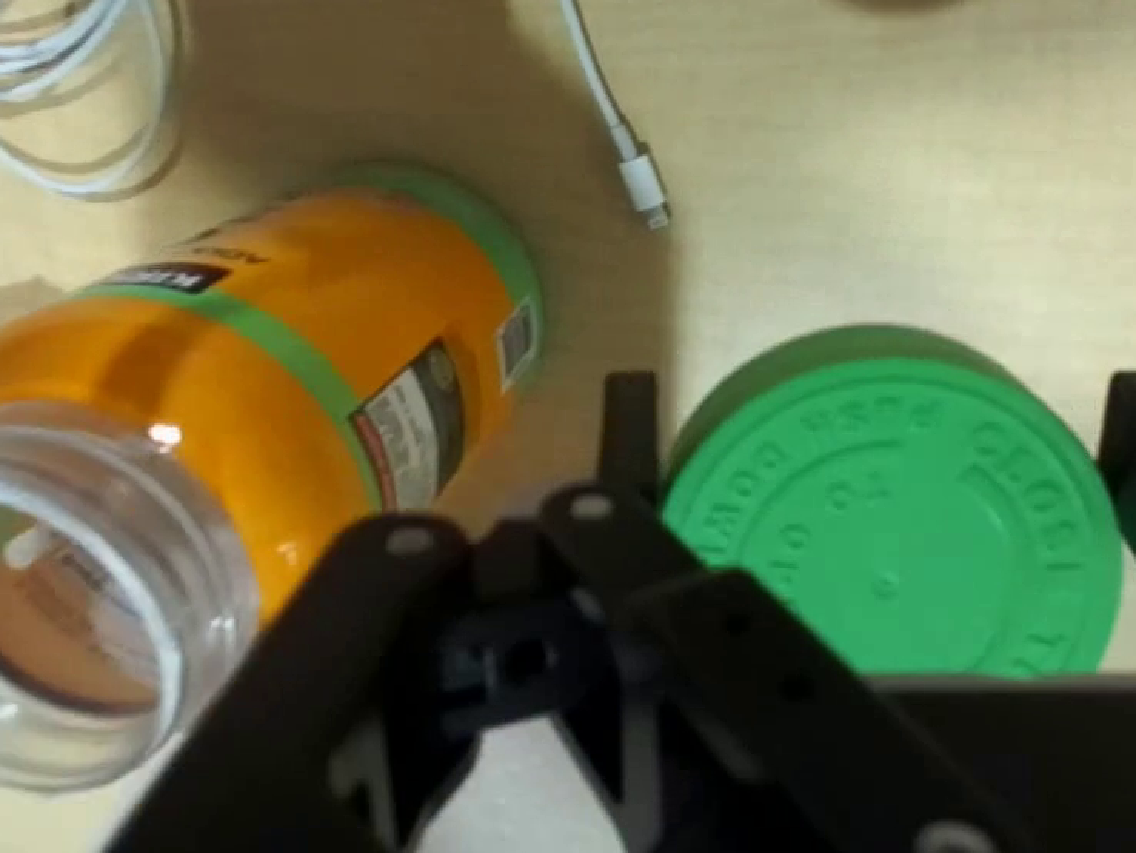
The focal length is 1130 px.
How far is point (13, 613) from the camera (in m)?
0.207
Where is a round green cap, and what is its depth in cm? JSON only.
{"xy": [908, 524], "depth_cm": 16.4}
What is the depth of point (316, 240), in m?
0.260
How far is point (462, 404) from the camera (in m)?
0.273
